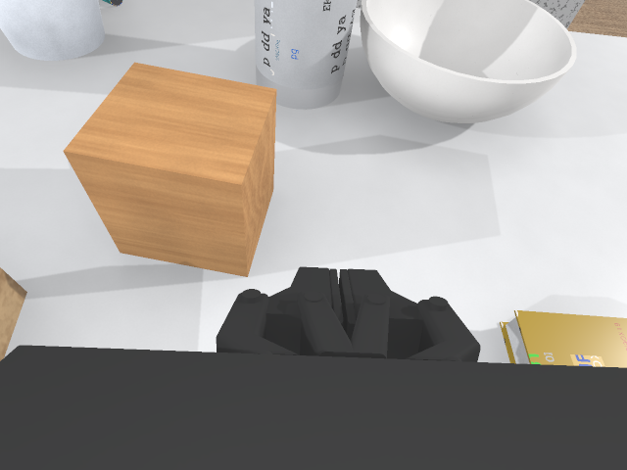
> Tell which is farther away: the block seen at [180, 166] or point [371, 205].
It's point [371, 205].
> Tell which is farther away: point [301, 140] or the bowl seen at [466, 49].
It's the bowl seen at [466, 49].
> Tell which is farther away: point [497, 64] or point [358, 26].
It's point [358, 26].
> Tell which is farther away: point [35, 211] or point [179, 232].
It's point [35, 211].
